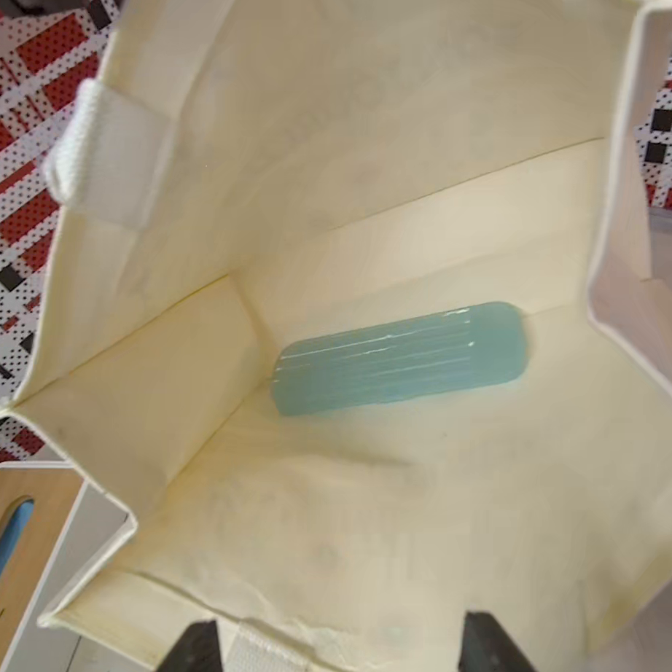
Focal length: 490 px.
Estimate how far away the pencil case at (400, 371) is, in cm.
33.7
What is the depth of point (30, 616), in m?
0.366
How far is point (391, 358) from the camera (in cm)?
34.1
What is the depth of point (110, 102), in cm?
14.8
